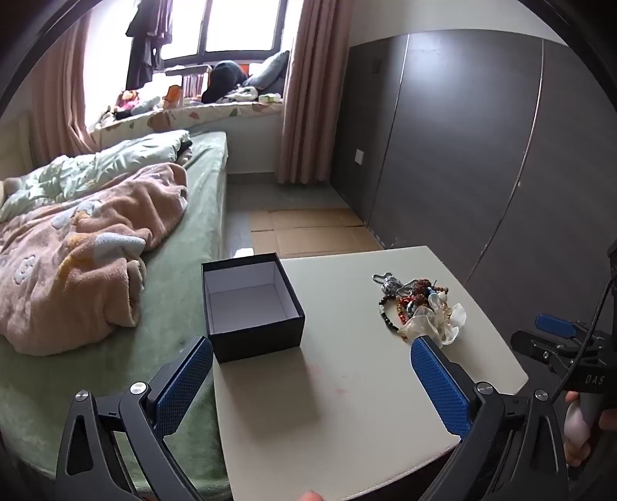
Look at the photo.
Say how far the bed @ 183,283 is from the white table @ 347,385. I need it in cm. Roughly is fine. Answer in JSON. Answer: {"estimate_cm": 28}
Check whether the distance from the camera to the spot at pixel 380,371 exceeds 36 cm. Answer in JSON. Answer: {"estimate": false}
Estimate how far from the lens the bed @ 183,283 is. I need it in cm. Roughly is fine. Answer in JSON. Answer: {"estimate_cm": 33}
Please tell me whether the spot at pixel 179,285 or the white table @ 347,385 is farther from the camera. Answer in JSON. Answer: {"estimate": "spot at pixel 179,285"}
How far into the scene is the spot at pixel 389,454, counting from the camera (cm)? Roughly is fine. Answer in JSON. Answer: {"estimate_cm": 18}
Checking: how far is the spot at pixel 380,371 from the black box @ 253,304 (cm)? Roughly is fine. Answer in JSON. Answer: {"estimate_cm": 19}
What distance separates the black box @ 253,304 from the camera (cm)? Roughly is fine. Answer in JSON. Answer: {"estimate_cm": 32}
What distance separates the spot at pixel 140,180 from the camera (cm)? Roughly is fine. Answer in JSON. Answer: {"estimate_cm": 41}
